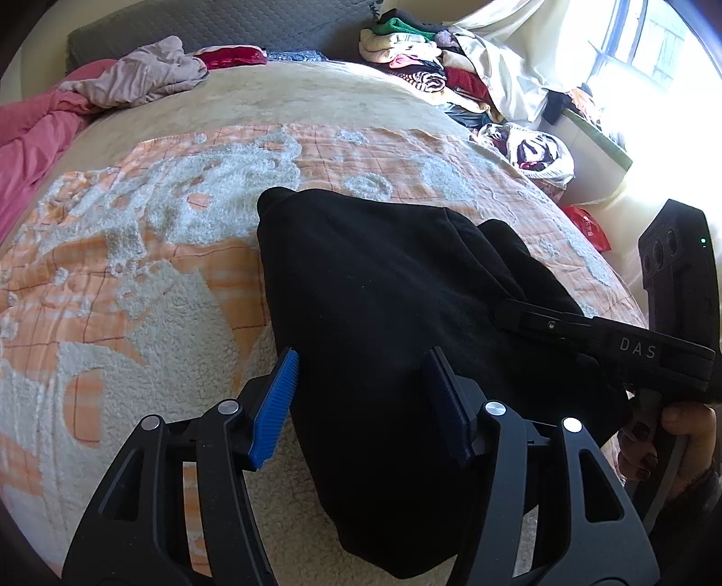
Find the distance between point 523,145 and the camera. (Unit: m)
Answer: 1.085 meters
Find the distance between point 355,341 and the camera. (Unit: m)
Answer: 0.115 meters
Find the distance between point 256,477 and the camera. (Unit: m)
Answer: 0.119 meters
Find the distance between point 530,194 and the camera. (Unit: m)
Answer: 0.416 meters
Find the distance between point 163,378 and the camera. (Unit: m)
Answer: 0.139 meters
Find the distance between point 476,170 and the camera. (Unit: m)
Answer: 0.431 meters
